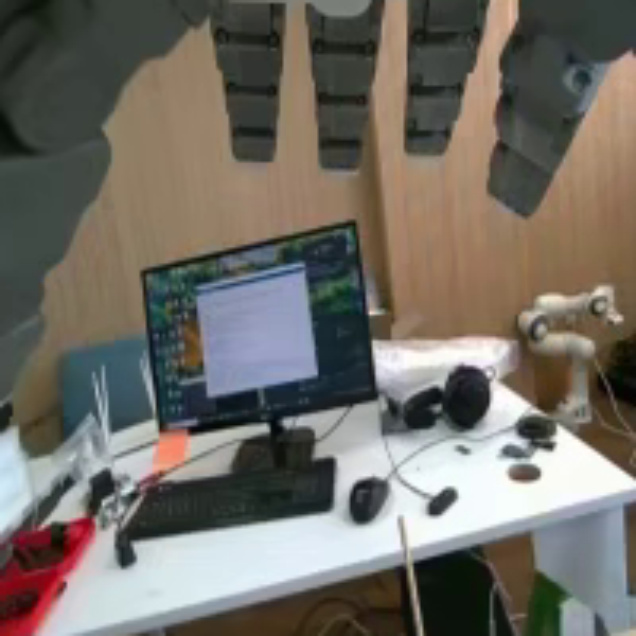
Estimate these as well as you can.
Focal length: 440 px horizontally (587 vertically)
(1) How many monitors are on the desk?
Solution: One
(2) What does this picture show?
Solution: It shows a cluttered white computer desk seen from beneath the dark fingers of a robot hand.
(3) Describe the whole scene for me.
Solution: A white desk stands in front of a wood-grain wall, holding a lit monitor, a black keyboard, a mouse and a pair of black headphones. A red container and a clutter of small items are on the left, and a pale robot arm stands on the right. Dark gripper fingers hang down from the top of the view.
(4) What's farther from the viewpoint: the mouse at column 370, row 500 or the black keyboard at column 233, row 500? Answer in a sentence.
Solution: The black keyboard, it's more distant.
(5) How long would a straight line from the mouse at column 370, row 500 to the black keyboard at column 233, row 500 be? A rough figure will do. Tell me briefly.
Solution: Straight line: 0.30 metres.
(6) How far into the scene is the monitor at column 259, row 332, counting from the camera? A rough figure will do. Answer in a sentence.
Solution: I'd estimate 1.06 metres.
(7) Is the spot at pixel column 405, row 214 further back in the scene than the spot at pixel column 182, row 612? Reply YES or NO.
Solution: YES.
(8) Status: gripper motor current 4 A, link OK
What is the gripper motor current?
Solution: 4 A
